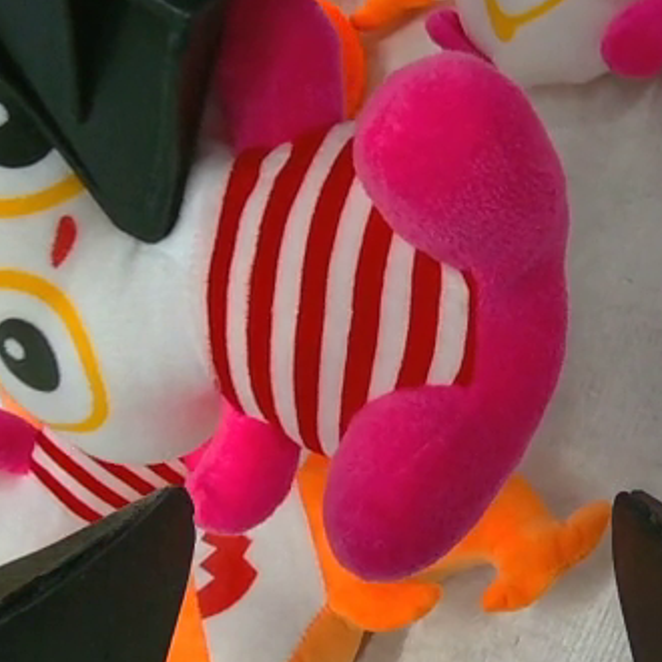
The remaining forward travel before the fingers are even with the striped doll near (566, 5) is 0.250 m.
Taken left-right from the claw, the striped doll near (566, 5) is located 0.056 m right.
